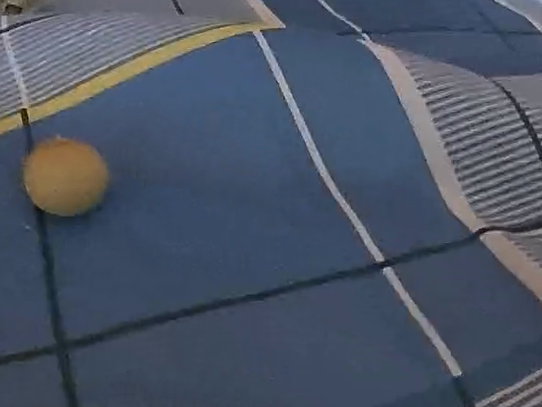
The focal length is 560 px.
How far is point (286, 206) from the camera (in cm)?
17.9
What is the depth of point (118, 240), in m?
0.17
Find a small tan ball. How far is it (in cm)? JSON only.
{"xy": [65, 176], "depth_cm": 16.5}
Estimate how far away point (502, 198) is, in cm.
17.8
